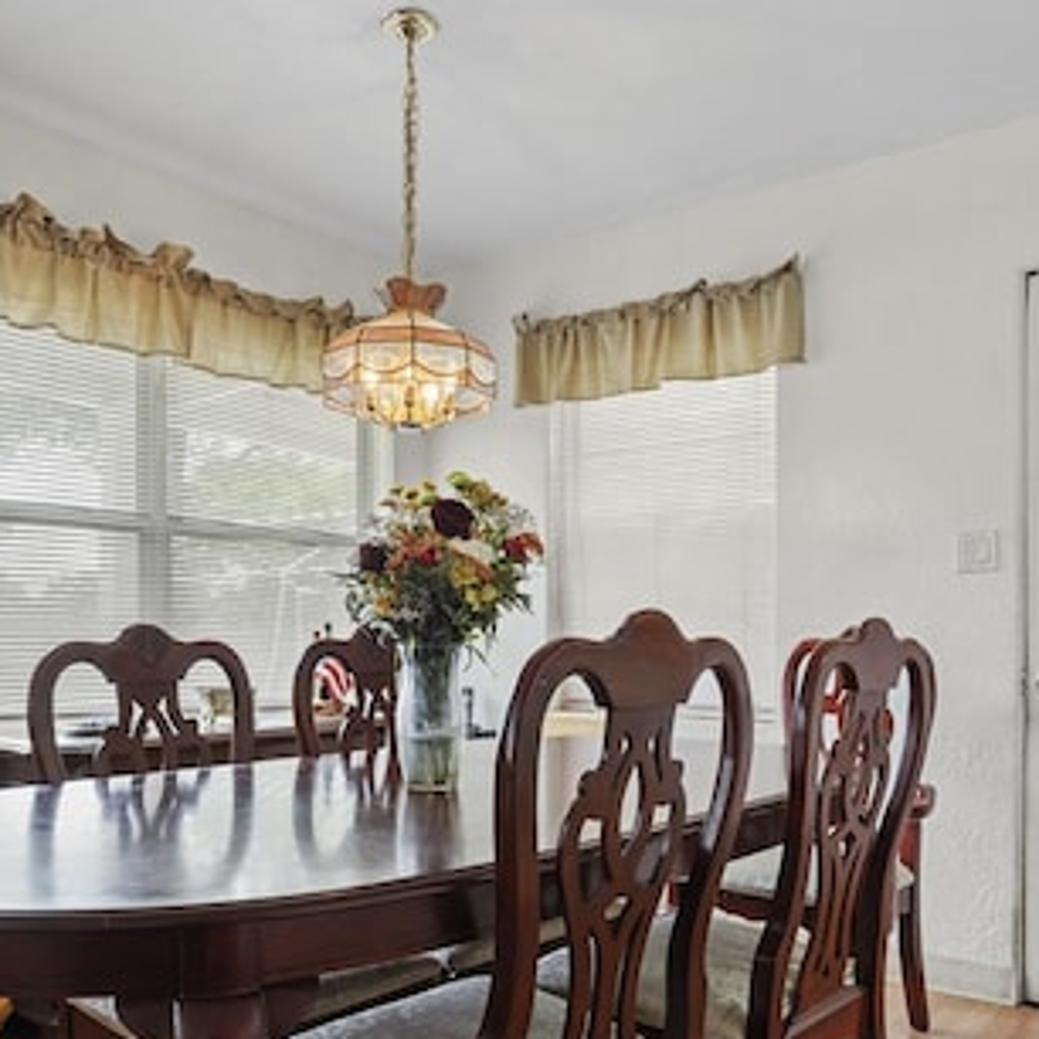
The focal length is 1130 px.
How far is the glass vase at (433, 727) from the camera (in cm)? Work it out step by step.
Endpoints: (431, 645), (431, 792)
Physical size ≈ 26.0 cm
Size in the image = 792 − 645 = 147 px
Depth = focal length × physical size / size in the image = 1130 × 26.0 / 147 = 199.9 cm
